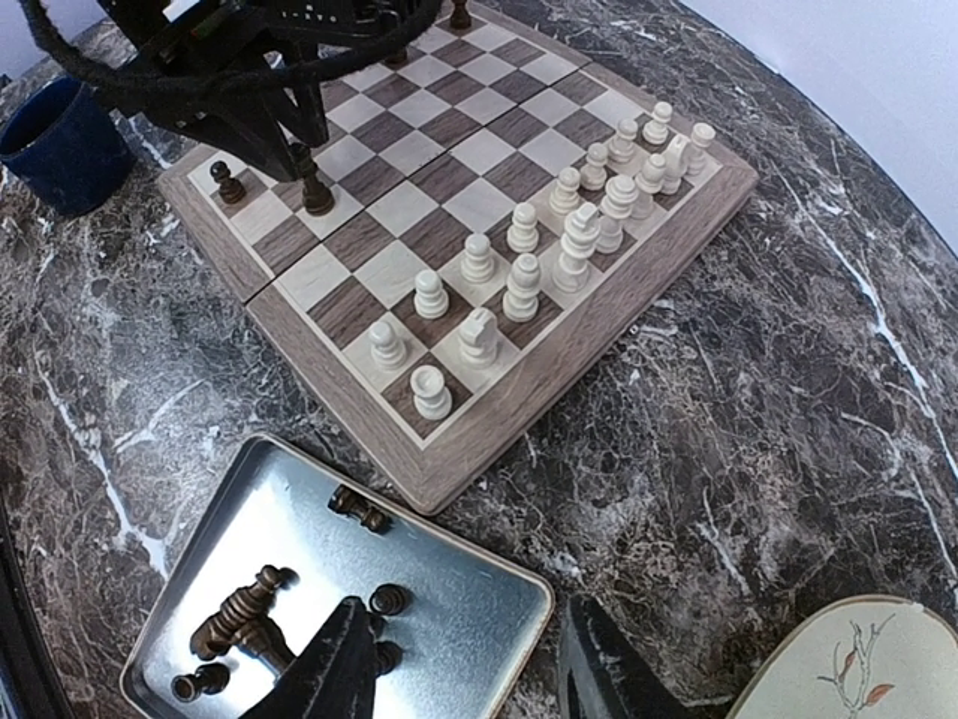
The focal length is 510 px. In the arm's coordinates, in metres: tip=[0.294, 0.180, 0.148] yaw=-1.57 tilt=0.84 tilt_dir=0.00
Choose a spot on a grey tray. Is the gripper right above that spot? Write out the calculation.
Grey tray: pixel (473, 622)
Spot straight below the gripper: (470, 589)
Gap right in the picture ≈ 0.001 m
Gap up in the picture ≈ -0.016 m
Picture right, in the arm's axes = (cos(yaw), sin(yaw)) = (cos(-1.57), sin(-1.57)) = (0.001, -1.000)
Picture up, in the arm's axes = (-sin(yaw), cos(yaw)) = (1.000, 0.001)
Move = gap right × picture right + gap up × picture up = 0.001 × (0.001, -1.000) + (-0.016) × (1.000, 0.001) = (-0.016, -0.001) m
Target = tip + move = (0.294, 0.180) + (-0.016, -0.001) = (0.278, 0.179) m
Length of the move = √((-0.016)² + (-0.001)²) = 0.016 m
Lined up (within 0.02 m)? 0.016 < 0.02, so yes
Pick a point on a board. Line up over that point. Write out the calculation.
Board: pixel (464, 134)
Spot straight below the gripper: (470, 589)
Gap right in the picture ≈ -0.001 m
Gap up in the picture ≈ 0.251 m
Picture right, in the arm's axes = (cos(yaw), sin(yaw)) = (cos(-1.57), sin(-1.57)) = (0.001, -1.000)
Picture up, in the arm's axes = (-sin(yaw), cos(yaw)) = (1.000, 0.001)
Move = gap right × picture right + gap up × picture up = -0.001 × (0.001, -1.000) + 0.251 × (1.000, 0.001) = (0.251, 0.001) m
Target = tip + move = (0.294, 0.180) + (0.251, 0.001) = (0.545, 0.181) m
Length of the move = √(0.251² + 0.001²) = 0.251 m
Already lined up (within 0.02 m)? 0.251 ≥ 0.02, so no
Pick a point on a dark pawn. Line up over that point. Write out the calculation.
Dark pawn: pixel (231, 187)
Spot straight below the gripper: (470, 589)
Gap right in the picture ≈ -0.140 m
Gap up in the picture ≈ 0.212 m
Picture right, in the arm's axes = (cos(yaw), sin(yaw)) = (cos(-1.57), sin(-1.57)) = (0.001, -1.000)
Picture up, in the arm's axes = (-sin(yaw), cos(yaw)) = (1.000, 0.001)
Move = gap right × picture right + gap up × picture up = -0.140 × (0.001, -1.000) + 0.212 × (1.000, 0.001) = (0.212, 0.140) m
Target = tip + move = (0.294, 0.180) + (0.212, 0.140) = (0.506, 0.320) m
Length of the move = √(0.212² + 0.140²) = 0.254 m
Already lined up (within 0.02 m)? 0.254 ≥ 0.02, so no
